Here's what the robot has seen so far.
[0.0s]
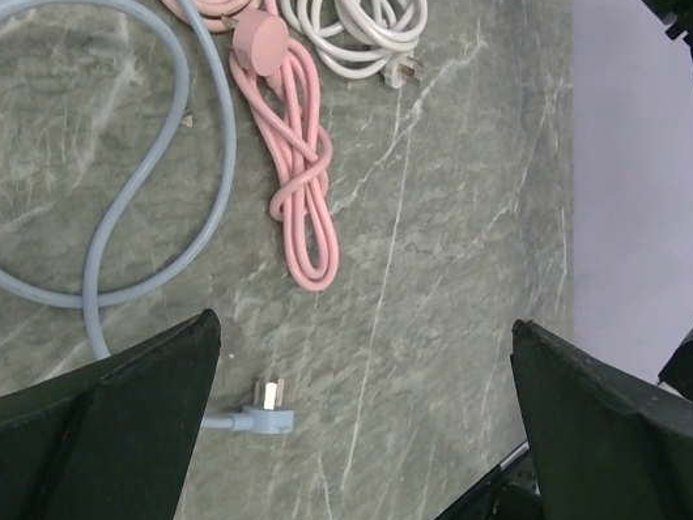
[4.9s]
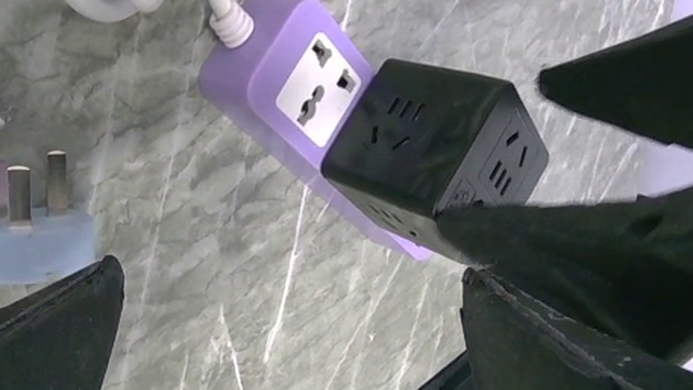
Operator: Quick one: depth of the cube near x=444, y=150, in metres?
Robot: 0.215
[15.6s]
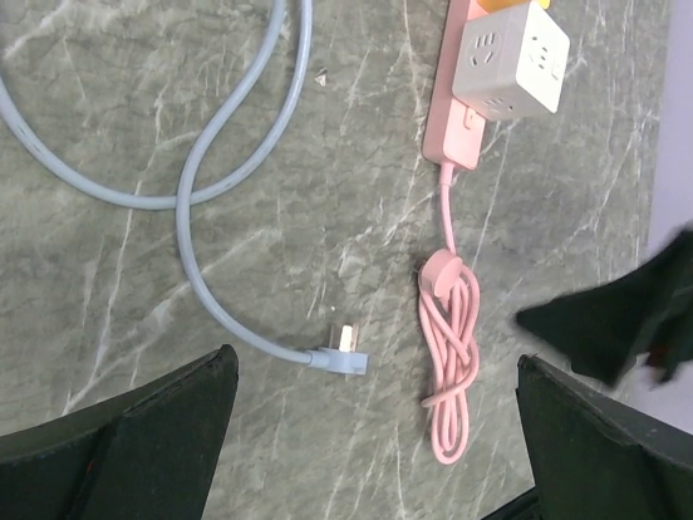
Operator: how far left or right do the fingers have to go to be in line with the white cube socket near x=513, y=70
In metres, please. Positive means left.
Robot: -0.084
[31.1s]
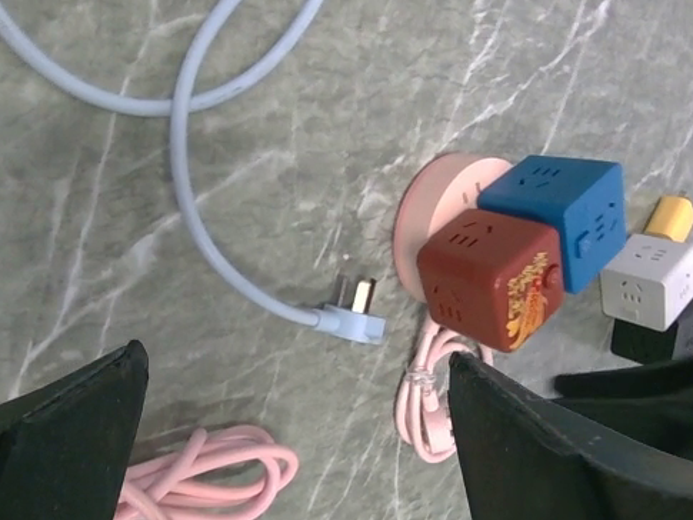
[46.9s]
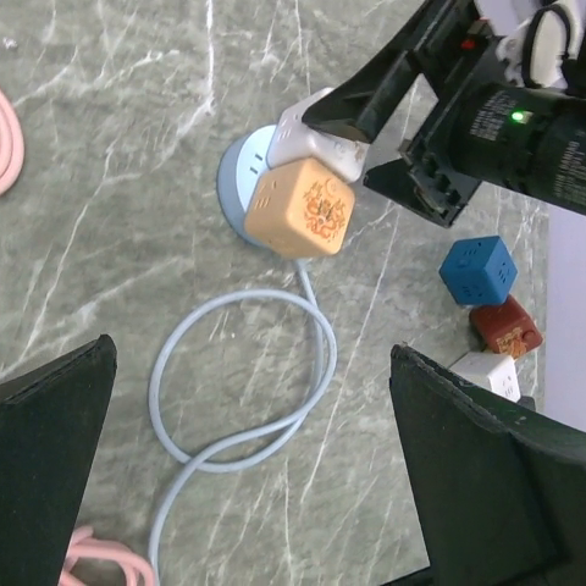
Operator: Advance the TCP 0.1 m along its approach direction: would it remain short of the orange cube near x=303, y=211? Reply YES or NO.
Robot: YES
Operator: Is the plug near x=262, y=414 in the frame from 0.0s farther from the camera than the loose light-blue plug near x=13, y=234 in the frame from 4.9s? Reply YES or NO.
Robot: YES
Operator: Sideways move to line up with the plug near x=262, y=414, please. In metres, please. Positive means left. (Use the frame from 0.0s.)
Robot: 0.076
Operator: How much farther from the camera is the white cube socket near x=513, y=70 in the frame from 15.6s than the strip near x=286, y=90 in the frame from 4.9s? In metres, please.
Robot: 0.119
